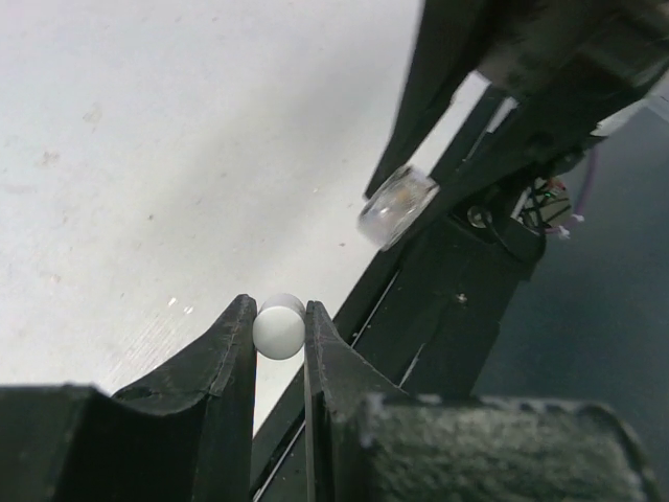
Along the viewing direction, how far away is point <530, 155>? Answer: about 17.0 centimeters
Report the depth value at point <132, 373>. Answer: about 42.1 centimeters
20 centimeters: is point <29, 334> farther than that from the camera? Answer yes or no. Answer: yes
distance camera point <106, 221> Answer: about 45.9 centimeters
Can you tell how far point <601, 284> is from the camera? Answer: about 59.3 centimeters
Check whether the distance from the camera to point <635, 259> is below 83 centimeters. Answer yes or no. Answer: yes
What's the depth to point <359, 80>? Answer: about 59.8 centimeters
